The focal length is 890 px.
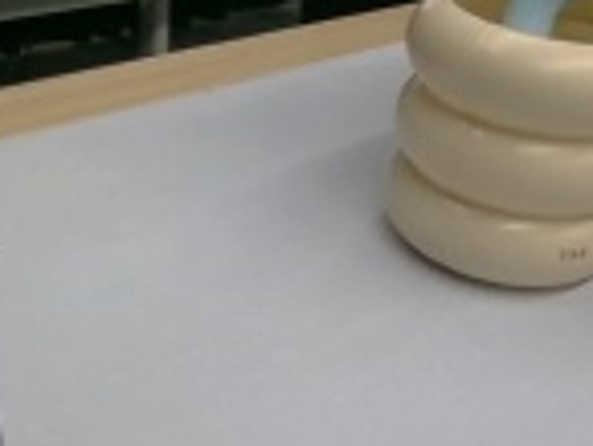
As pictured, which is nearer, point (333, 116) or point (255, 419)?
point (255, 419)

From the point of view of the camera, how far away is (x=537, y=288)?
0.352 meters

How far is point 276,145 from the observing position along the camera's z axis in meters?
0.440

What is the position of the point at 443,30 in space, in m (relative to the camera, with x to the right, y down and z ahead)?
(0.053, -0.069, 0.319)

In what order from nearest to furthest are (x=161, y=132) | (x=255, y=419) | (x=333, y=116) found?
(x=255, y=419) < (x=161, y=132) < (x=333, y=116)

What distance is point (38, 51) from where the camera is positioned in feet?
7.173

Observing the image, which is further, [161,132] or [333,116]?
[333,116]

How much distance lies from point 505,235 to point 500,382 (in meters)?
0.059

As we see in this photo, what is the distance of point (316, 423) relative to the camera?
0.275 m

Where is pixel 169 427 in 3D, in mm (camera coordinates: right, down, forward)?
(-37, 61, 267)

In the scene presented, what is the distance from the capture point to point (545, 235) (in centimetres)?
32.8

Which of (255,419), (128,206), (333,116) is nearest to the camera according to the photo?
(255,419)

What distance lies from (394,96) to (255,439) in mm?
291

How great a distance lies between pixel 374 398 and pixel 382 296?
0.059 m

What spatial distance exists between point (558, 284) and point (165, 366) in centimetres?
15.5

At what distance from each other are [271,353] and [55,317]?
75mm

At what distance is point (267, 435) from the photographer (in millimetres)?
268

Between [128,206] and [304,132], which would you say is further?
[304,132]

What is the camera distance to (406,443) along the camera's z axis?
27.0 cm

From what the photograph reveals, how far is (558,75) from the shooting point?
299mm

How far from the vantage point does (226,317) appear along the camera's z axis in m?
0.317

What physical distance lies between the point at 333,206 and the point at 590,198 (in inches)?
4.56

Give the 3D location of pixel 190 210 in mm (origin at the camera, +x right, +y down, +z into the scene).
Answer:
(-44, -5, 378)
